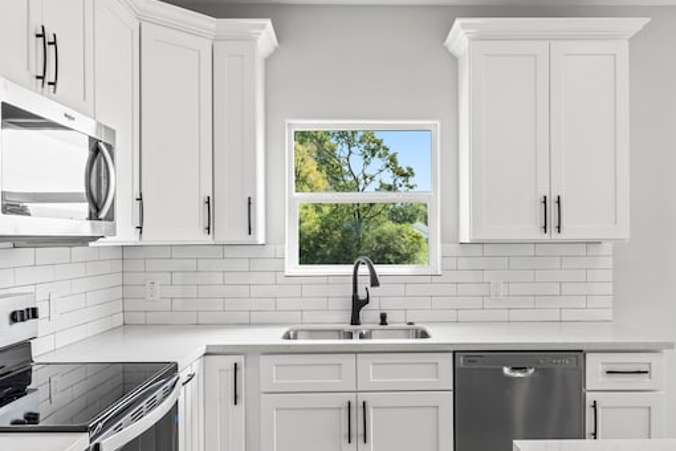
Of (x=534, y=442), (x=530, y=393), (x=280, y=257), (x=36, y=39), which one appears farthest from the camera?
(x=280, y=257)

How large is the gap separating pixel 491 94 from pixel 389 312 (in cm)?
121

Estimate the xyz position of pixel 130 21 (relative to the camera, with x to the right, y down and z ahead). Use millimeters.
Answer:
(-881, -865, 2623)

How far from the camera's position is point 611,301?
3.19 metres

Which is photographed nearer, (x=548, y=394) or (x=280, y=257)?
(x=548, y=394)

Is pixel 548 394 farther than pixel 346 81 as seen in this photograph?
No

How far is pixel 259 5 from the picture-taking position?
3.25 m

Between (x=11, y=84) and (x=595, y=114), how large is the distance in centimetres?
245

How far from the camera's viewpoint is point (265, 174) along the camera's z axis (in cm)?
322

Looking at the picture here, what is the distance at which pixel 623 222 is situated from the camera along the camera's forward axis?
286cm

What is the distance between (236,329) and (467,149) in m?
1.43

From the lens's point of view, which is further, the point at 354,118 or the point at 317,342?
the point at 354,118

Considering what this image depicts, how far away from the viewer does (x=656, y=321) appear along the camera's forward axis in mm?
3221

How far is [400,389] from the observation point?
259 centimetres

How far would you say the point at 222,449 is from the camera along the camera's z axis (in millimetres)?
2606

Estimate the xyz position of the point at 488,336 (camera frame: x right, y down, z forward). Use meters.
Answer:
(0.68, 0.50, 2.71)

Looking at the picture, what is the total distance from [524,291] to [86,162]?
222cm

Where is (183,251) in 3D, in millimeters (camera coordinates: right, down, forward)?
(-802, 135, 3181)

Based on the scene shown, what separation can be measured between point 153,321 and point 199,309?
0.25 meters

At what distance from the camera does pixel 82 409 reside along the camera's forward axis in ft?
5.28

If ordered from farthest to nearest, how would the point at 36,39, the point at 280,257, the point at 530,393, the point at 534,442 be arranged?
the point at 280,257 > the point at 530,393 > the point at 36,39 > the point at 534,442

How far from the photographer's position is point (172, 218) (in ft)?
9.14

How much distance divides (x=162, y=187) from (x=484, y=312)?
174cm
